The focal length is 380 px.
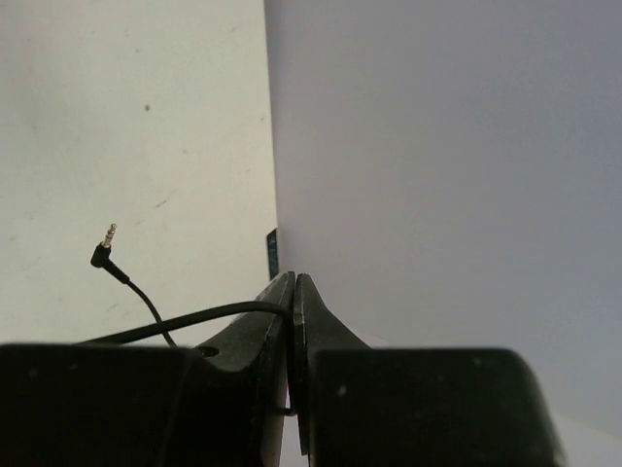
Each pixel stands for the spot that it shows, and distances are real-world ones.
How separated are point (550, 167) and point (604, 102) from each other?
0.265 feet

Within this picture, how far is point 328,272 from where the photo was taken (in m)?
0.71

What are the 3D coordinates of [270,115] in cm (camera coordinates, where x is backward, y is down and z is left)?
(-59.0, -19.2, 6.3)

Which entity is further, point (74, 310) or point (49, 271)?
point (74, 310)

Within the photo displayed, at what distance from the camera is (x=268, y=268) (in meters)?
0.73

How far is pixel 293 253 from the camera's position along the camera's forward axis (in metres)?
0.74

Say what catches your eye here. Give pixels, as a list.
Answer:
- thin black cord [194, 316]
- plug [105, 243]

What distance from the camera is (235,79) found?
1.650ft

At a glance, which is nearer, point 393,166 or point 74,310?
point 74,310

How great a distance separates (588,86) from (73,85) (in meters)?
0.50

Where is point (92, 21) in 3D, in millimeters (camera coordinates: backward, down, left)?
(-332, -192, 193)

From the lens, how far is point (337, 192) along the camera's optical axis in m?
0.61

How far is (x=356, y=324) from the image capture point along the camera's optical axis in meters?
0.75

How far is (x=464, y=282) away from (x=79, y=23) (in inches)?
21.95

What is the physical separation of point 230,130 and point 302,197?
18.0cm

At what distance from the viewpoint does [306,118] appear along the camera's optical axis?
573 millimetres

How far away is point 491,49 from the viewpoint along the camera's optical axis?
0.41 metres

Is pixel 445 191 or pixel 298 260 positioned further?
pixel 298 260
